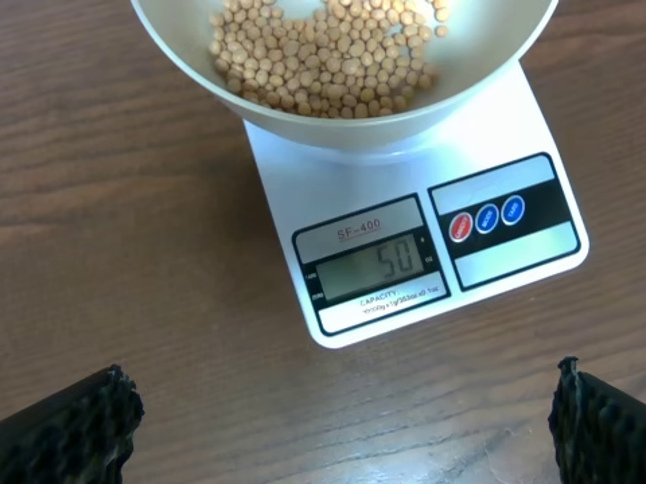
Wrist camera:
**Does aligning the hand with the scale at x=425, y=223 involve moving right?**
yes

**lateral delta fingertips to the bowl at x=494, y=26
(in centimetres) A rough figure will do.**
7 centimetres to the right

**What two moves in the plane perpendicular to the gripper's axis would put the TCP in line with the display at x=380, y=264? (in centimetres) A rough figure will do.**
2 centimetres to the right / 3 centimetres down

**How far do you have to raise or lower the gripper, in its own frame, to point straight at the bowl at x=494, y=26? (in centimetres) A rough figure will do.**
7 centimetres up

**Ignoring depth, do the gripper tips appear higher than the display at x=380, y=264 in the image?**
no

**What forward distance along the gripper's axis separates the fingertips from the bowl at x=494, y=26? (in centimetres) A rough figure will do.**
16 centimetres

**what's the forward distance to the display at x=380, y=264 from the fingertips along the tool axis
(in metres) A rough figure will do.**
0.12 metres

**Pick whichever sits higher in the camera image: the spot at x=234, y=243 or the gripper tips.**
the spot at x=234, y=243

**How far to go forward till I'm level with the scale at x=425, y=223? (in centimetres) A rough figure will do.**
13 centimetres

